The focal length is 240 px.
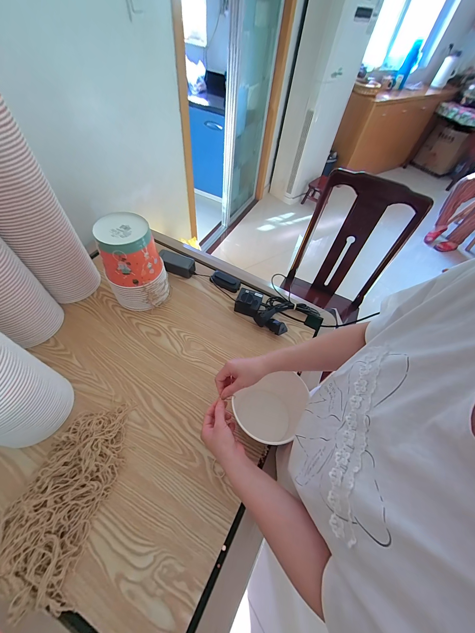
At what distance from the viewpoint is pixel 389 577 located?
193mm

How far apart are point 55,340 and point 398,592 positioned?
79.8cm

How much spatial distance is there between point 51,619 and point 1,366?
0.42 m

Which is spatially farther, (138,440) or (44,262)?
(44,262)

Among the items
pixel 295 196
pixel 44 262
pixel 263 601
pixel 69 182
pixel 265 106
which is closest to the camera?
pixel 44 262

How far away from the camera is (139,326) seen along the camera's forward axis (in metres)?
0.70

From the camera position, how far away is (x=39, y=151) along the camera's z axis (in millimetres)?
1339

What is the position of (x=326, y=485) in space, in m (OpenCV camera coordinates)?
(0.107, 0.204, 0.284)

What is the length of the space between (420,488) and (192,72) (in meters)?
2.91

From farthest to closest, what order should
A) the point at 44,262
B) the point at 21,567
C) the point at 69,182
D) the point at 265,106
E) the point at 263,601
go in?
the point at 265,106
the point at 69,182
the point at 263,601
the point at 44,262
the point at 21,567

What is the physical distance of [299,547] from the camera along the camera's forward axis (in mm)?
327

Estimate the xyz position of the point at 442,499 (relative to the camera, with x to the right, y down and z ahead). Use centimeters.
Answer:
(16.1, 14.3, 18.4)

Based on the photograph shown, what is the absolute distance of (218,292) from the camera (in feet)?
2.63

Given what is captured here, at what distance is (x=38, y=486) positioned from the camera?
0.44 metres

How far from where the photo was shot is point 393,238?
1.83 m

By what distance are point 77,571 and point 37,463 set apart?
211mm

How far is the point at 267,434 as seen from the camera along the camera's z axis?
0.57 metres

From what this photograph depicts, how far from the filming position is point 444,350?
0.24 meters

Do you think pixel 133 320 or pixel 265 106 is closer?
pixel 133 320

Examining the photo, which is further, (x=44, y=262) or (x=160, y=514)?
(x=44, y=262)

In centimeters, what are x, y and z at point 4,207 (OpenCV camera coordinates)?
(-49.1, -23.0, 49.7)

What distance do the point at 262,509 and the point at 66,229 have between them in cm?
76.0

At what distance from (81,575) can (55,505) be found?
4.93 inches
